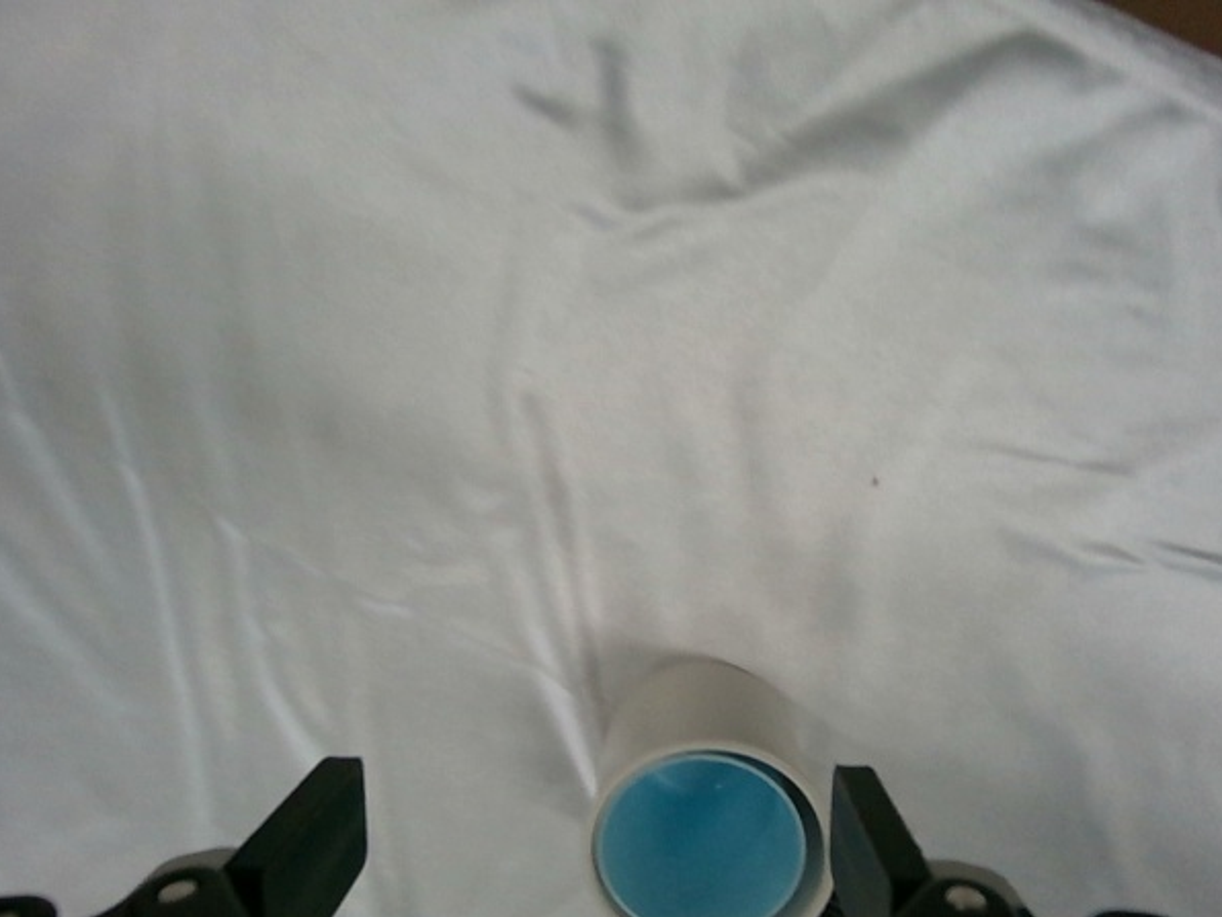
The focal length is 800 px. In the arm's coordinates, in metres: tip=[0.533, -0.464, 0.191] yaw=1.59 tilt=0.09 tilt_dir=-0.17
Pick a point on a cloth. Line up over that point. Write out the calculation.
Cloth: at (603, 308)
Spot straight below the gripper: (634, 563)
Gap right in the image ≈ -0.011 m
Gap up in the image ≈ 0.111 m
Image right, in the arm's axes = (cos(yaw), sin(yaw)) = (cos(1.59), sin(1.59)) = (-0.019, 1.000)
Image up, in the arm's axes = (-sin(yaw), cos(yaw)) = (-1.000, -0.019)
Move = gap right · image right + gap up · image up = -0.011 · (-0.019, 1.000) + 0.111 · (-1.000, -0.019) = (-0.111, -0.013) m
Goal = tip + move = (0.533, -0.464) + (-0.111, -0.013) = (0.422, -0.477) m
Distance to move = √((-0.111)² + (-0.013)²) = 0.112 m
Lined up already (within 0.02 m)? 0.112 ≥ 0.02, so no
